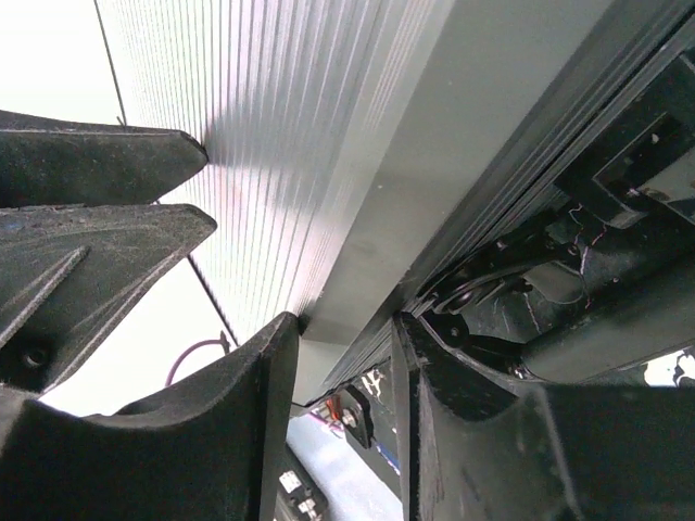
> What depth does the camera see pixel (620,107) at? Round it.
about 9 centimetres
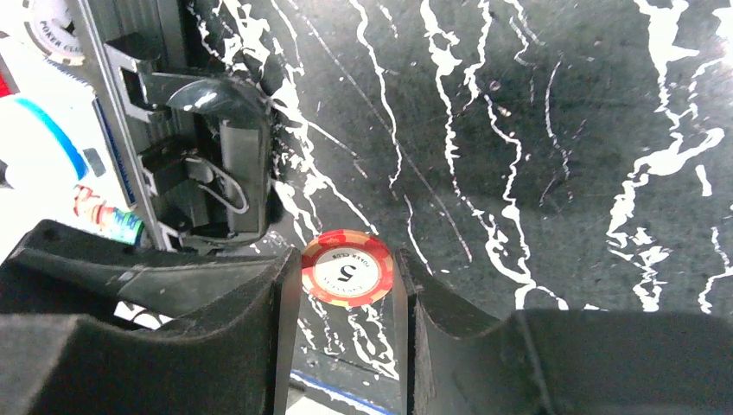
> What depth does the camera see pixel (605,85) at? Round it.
about 12 centimetres
